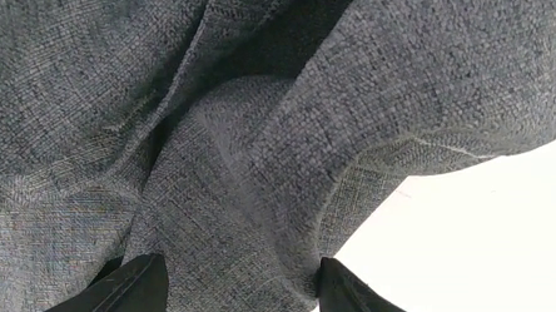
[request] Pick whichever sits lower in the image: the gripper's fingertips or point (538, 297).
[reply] point (538, 297)
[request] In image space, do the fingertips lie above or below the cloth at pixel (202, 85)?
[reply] below
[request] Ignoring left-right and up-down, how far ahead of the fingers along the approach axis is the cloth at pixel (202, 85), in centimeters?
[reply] 3.6 cm
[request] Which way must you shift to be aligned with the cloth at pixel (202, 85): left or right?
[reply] left
